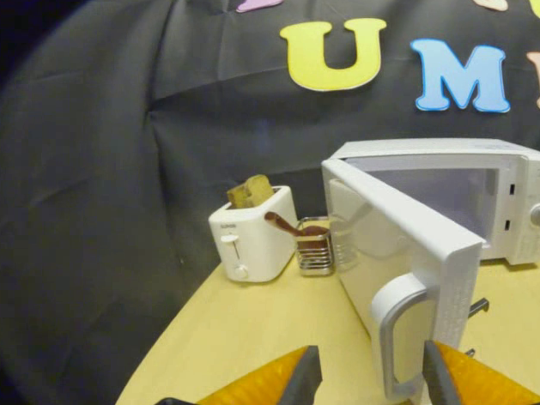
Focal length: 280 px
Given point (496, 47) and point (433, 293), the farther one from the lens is point (496, 47).
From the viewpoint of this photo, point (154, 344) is 42.7 cm away.
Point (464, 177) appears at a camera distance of 48.5 cm.
